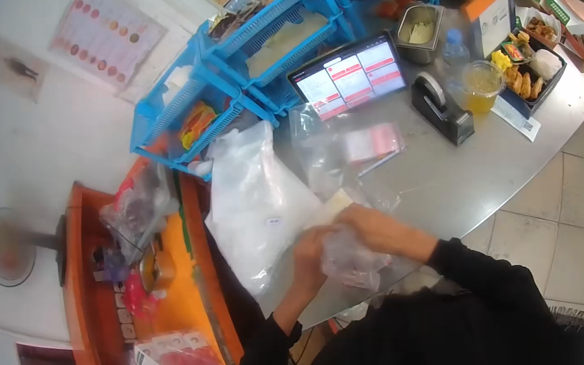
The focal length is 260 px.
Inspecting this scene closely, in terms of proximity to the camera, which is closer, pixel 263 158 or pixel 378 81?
pixel 378 81

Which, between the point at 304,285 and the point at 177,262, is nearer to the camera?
the point at 304,285

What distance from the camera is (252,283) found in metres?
0.635

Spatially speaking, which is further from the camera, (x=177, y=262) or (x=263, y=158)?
(x=177, y=262)

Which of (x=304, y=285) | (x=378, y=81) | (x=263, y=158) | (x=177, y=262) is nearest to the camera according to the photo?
(x=304, y=285)

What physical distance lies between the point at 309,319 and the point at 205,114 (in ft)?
1.927

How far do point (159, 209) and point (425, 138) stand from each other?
34.75 inches

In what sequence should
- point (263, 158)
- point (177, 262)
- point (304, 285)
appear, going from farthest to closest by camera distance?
point (177, 262) > point (263, 158) > point (304, 285)

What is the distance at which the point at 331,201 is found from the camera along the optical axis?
468 mm

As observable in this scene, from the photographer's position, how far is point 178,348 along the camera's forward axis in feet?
2.113

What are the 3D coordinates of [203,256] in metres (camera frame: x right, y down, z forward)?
(-0.330, 0.267, 0.878)

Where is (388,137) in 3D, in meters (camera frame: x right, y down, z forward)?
(0.213, -0.102, 0.541)

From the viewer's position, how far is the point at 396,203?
50.5 centimetres

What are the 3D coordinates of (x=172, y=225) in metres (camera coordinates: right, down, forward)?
(-0.497, 0.172, 0.972)

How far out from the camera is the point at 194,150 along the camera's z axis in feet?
2.224

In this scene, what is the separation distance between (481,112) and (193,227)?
0.974 meters

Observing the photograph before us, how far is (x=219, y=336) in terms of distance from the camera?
71.0 cm

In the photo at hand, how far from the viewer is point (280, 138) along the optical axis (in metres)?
0.730

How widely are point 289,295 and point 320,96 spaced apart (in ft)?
1.488

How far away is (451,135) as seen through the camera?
1.503ft

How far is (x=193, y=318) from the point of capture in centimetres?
85.5

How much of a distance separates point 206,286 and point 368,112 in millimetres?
746

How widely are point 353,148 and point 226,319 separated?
0.684 m
